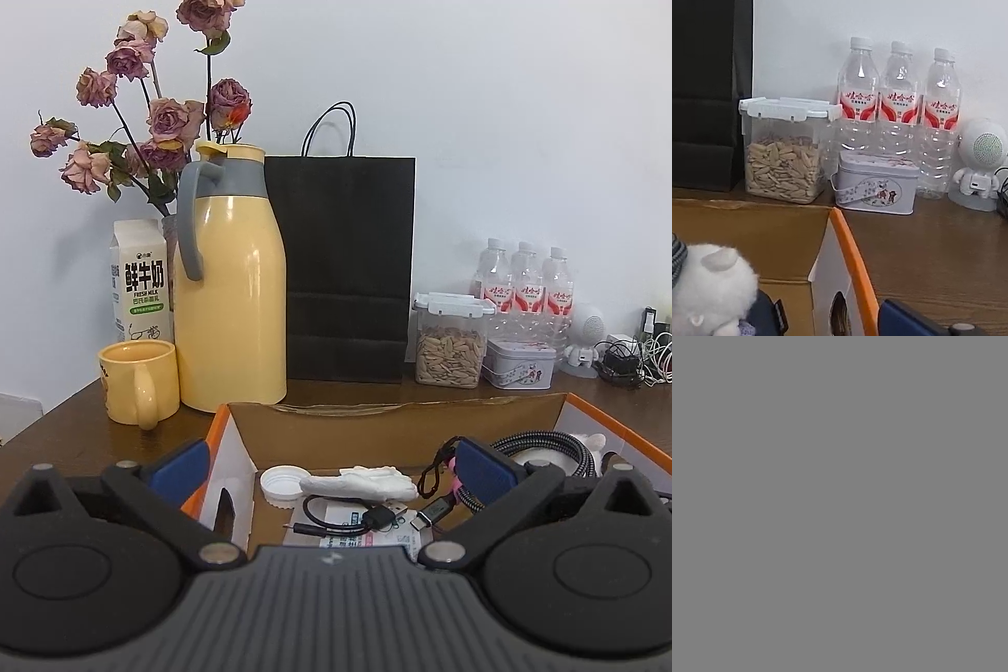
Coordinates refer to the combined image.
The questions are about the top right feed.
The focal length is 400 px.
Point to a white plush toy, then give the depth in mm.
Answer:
(708, 292), 177 mm

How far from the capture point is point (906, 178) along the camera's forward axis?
1.704 ft

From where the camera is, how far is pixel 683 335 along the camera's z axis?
172 millimetres

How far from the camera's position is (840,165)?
0.52m

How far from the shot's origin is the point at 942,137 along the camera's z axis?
1.903 feet

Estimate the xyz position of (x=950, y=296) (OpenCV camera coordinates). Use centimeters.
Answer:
(10.3, 11.1, 33.8)

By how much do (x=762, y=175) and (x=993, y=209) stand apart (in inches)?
14.13

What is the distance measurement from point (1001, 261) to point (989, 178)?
208 millimetres

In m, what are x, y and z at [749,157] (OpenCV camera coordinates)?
(-0.118, -0.014, 0.514)

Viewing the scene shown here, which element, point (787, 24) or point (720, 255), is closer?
point (720, 255)

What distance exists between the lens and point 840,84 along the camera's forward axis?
58.3 cm

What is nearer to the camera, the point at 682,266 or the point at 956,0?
the point at 682,266

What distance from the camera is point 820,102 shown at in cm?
56.7

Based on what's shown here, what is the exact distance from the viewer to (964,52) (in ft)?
1.98

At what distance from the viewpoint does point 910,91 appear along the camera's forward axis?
0.58 m

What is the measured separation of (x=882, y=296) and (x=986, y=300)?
0.10 m

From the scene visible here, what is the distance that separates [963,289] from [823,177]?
253 mm

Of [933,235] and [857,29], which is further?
[857,29]
